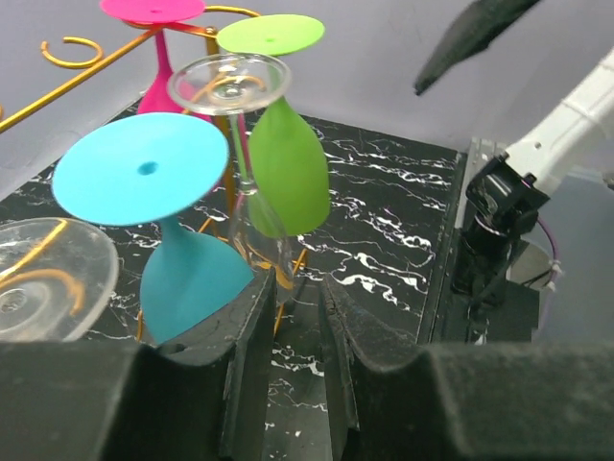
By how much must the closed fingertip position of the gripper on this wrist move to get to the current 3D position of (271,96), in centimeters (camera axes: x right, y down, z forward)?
(-1.4, -9.3, 5.4)

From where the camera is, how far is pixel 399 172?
69.2cm

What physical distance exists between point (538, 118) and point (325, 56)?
0.417 meters

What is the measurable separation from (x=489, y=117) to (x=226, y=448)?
0.785m

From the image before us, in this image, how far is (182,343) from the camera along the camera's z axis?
78 millimetres

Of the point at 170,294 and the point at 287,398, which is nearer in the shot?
the point at 170,294

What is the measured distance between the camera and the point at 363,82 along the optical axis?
0.754 metres

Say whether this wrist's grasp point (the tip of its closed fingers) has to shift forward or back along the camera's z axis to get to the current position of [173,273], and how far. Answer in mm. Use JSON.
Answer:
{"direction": "forward", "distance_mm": 58}

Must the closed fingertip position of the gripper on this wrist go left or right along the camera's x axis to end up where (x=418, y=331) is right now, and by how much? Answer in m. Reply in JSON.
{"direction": "right", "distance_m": 0.153}

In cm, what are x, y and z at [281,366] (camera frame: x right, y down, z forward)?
(-2.2, 15.7, 44.4)

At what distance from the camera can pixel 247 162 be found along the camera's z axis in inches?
9.75

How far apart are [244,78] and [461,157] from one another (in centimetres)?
62.7

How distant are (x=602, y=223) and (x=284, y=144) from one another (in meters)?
0.597

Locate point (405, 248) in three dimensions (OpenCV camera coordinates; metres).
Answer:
(0.160, 0.023, 0.569)

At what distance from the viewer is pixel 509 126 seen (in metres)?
0.707

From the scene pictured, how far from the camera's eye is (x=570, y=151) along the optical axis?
0.418 meters

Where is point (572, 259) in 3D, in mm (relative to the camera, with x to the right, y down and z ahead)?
(410, 40, 559)

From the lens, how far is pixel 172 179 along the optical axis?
0.526ft

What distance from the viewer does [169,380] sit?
43mm

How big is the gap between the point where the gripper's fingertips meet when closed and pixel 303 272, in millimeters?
389

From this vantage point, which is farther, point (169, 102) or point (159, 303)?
point (169, 102)

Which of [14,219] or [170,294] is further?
[14,219]

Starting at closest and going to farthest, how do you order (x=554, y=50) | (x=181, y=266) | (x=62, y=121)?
(x=181, y=266) < (x=554, y=50) < (x=62, y=121)

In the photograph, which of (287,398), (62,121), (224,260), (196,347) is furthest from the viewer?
(62,121)

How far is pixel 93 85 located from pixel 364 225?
62.3 centimetres

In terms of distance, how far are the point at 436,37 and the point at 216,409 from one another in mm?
737

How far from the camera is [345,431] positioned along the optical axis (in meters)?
0.065
